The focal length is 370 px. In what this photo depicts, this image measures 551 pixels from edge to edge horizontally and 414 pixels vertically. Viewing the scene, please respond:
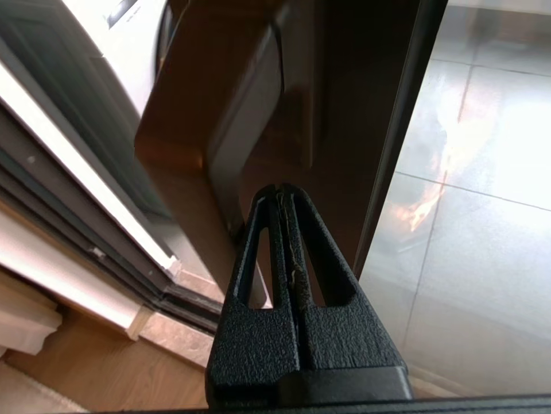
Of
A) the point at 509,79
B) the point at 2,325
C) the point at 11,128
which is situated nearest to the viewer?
the point at 11,128

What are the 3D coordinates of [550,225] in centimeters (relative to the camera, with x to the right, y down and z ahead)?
(83.5, 5.5, 117.8)

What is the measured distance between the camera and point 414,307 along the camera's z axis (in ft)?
3.56

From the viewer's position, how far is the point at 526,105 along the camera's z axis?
1421mm

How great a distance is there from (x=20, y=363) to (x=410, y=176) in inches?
57.48

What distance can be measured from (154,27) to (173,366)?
0.94m

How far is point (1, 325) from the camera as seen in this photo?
94.5cm

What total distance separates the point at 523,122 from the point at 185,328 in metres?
1.38

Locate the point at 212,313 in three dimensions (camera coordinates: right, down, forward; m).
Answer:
(-0.204, 0.342, 1.174)

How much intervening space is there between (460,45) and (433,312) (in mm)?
1177

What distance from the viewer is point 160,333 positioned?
3.735 feet

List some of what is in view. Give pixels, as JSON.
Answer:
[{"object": "dark stile", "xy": [337, 85]}, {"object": "bar handle", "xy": [245, 115]}]

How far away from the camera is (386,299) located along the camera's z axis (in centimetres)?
110.7

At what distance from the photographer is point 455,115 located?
1.44 m

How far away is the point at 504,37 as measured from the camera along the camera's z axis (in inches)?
63.11

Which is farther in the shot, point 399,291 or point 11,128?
point 399,291

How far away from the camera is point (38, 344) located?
43.96 inches
